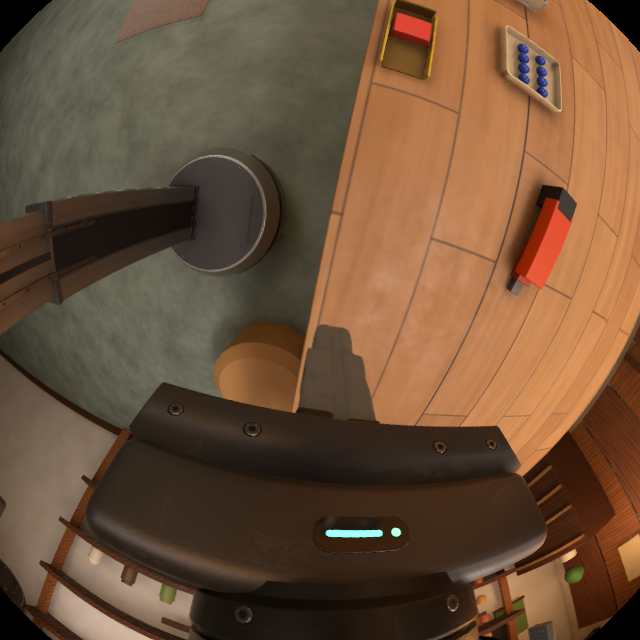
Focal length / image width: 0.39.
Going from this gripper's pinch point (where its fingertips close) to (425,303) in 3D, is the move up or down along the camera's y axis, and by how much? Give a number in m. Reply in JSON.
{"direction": "up", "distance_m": 0.036}

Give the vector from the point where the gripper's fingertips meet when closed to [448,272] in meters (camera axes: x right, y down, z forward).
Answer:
(0.175, -0.079, 0.166)

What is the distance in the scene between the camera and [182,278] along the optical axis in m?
1.240

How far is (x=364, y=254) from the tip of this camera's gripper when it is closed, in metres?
0.196

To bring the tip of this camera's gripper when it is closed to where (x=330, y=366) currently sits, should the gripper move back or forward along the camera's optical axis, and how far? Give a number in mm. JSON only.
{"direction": "back", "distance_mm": 43}

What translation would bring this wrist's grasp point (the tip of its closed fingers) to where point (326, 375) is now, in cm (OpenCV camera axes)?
(-0.4, 1.0, -5.1)

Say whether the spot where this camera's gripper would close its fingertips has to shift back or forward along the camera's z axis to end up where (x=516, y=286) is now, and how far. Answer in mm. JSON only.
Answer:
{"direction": "forward", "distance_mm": 152}

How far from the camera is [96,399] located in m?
1.869

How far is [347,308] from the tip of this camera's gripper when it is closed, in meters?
0.203

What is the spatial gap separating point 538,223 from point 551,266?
0.218 feet

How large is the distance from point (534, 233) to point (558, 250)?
49 mm

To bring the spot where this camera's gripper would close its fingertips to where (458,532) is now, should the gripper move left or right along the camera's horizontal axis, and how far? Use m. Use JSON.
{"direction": "right", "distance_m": 0.023}

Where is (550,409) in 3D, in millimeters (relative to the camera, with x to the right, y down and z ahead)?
(649, 252, 464)

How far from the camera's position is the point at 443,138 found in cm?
23.5

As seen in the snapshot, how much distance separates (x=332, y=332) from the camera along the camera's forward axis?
140 mm

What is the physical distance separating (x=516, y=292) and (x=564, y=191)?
180mm

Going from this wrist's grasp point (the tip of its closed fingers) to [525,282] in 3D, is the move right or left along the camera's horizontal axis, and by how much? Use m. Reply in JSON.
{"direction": "right", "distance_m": 0.309}

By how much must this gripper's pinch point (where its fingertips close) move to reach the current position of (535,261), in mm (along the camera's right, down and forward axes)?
(296, -94, 103)

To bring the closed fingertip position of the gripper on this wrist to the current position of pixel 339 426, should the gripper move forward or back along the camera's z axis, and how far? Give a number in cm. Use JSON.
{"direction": "back", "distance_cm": 9.0}

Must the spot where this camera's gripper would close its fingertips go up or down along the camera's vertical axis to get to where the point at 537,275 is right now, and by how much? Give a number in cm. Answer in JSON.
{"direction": "up", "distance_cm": 7.7}
